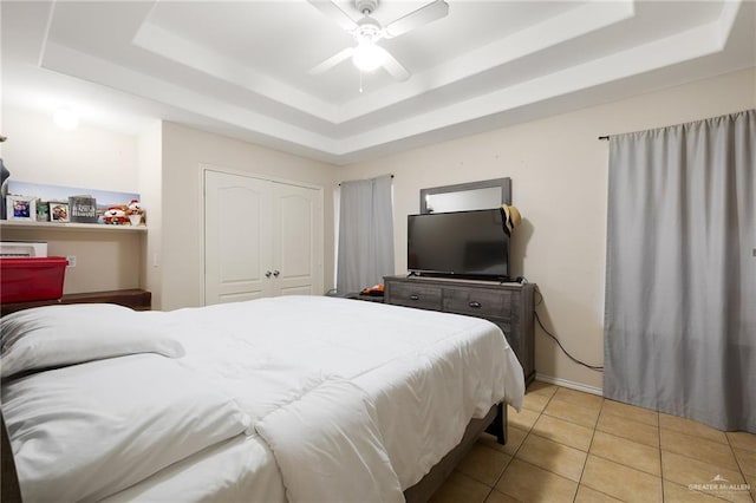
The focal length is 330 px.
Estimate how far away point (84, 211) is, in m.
2.922
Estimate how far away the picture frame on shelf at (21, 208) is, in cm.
262.9
